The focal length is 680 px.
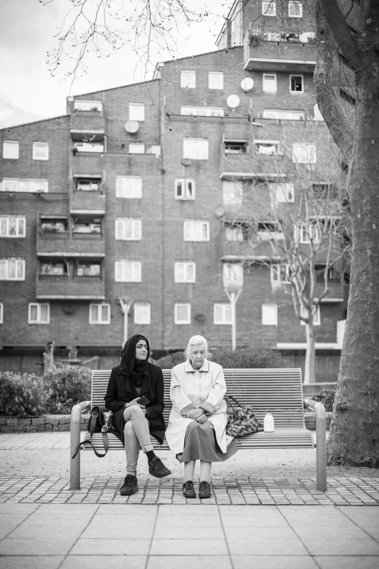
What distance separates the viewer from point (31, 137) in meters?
49.8

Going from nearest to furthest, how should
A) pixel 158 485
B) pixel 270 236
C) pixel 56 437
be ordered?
pixel 158 485 → pixel 56 437 → pixel 270 236

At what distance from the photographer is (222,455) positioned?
683 cm

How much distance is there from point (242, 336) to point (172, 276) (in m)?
6.34

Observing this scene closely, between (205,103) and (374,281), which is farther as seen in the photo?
(205,103)

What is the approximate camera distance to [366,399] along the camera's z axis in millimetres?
7938

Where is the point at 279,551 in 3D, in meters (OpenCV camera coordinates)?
(0.62, 1.83, 4.66)

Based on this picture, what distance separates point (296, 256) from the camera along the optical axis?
32094 mm

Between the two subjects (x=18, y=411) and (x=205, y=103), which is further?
(x=205, y=103)

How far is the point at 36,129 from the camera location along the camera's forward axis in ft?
164

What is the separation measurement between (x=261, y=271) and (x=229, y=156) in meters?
8.27

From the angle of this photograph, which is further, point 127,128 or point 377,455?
point 127,128

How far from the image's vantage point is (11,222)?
46.8 m

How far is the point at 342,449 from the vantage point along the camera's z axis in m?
7.98

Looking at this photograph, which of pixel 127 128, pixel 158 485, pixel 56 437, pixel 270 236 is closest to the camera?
pixel 158 485

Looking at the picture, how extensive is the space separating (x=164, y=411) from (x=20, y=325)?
4018 centimetres

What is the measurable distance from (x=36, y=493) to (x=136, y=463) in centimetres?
101

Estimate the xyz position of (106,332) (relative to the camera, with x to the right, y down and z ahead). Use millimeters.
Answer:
(-5653, 3235, 46375)

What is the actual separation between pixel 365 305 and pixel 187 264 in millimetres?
38871

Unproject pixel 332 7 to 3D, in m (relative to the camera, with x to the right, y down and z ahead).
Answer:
(1.70, -3.28, 8.05)

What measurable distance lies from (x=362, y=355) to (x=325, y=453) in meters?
1.67

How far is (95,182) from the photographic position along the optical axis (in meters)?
48.6

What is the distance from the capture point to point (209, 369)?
7.34 meters
